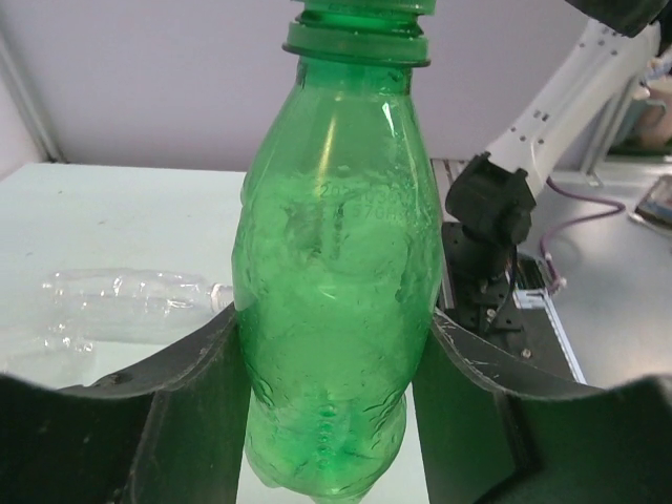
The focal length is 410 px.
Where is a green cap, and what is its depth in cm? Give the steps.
Pixel: (372, 32)
Endpoints: (290, 25), (422, 33)
Apparent size = √((422 − 290)² + (33 − 25)²) = 132 px
Physical size ≈ 2.8 cm
Depth = focal length × physical size ÷ apparent size = 410 × 2.8 ÷ 132 = 8.7 cm
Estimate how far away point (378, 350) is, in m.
0.106
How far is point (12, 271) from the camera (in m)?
0.524
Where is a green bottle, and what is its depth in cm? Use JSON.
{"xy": [337, 251], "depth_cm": 9.3}
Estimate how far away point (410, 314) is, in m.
0.106
